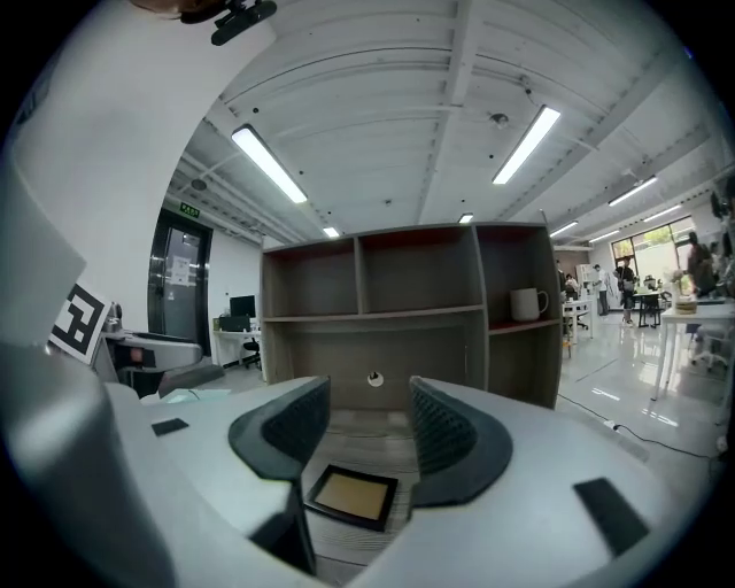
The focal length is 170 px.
Which is nearer to us in this shot, the white mug at (527,303) or the spot at pixel (325,270)? Format: JSON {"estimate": "white mug at (527,303)"}
how far is it the spot at pixel (310,200) to the white mug at (527,303)
Give it in inches. Format: JSON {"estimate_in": 122.5}
What is the distance between the camera and the spot at pixel (240,299) (inches)? Format: JSON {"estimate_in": 95.2}
Which object lies further away from the lens, the spot at pixel (358,137) or the spot at pixel (395,198)? Format: JSON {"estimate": "spot at pixel (395,198)"}
what is distance of the spot at pixel (341,379) to the camera
Give it in inches. Format: JSON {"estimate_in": 21.9}
How far does the spot at pixel (310,200) lie from the point of view of this shot (inches)? Format: JSON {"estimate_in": 104.0}
Please tell me the depth of the spot at pixel (510,351) as seen from the camera. Give it in inches. Format: JSON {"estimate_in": 18.5}
